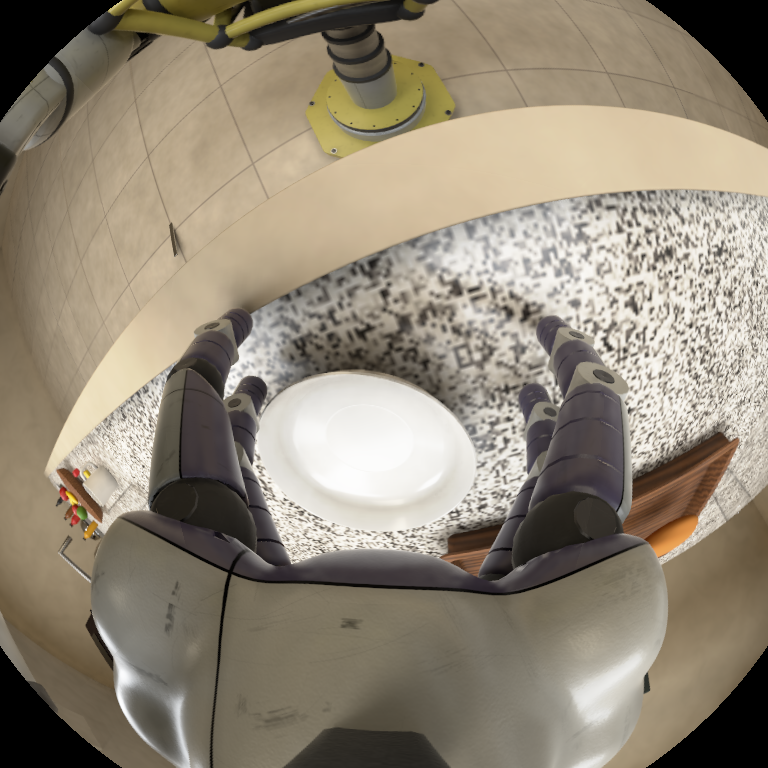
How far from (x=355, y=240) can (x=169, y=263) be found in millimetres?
1653

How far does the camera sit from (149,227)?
103.9 centimetres

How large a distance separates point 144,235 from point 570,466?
78.67 inches

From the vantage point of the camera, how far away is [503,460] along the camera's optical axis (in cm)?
27.8

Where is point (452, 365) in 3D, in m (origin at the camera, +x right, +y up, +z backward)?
(0.058, 0.016, -0.231)

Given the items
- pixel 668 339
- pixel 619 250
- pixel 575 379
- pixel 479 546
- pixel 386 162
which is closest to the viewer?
pixel 575 379

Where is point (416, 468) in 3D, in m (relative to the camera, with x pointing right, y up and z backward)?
(0.034, -0.088, -0.281)

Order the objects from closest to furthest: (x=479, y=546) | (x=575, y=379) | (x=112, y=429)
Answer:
1. (x=575, y=379)
2. (x=479, y=546)
3. (x=112, y=429)

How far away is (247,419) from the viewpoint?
0.566 ft

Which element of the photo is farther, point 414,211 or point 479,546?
point 479,546

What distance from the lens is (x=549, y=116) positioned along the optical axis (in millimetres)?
99

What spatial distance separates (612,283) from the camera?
0.566 ft

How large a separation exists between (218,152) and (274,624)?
160.9 cm

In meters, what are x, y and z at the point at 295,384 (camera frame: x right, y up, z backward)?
(-0.065, 0.000, -0.198)

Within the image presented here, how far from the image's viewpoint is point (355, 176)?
0.141 meters

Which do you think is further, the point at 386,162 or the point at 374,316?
the point at 374,316

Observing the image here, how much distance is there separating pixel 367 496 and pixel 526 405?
7.98 inches

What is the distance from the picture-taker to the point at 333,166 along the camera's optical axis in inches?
5.46

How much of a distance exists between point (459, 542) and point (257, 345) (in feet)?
1.159

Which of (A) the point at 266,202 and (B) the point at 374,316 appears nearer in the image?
(A) the point at 266,202

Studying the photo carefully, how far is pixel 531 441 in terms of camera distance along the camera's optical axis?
161 mm

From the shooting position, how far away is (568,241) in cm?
16.5

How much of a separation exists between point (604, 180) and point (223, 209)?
1453 millimetres
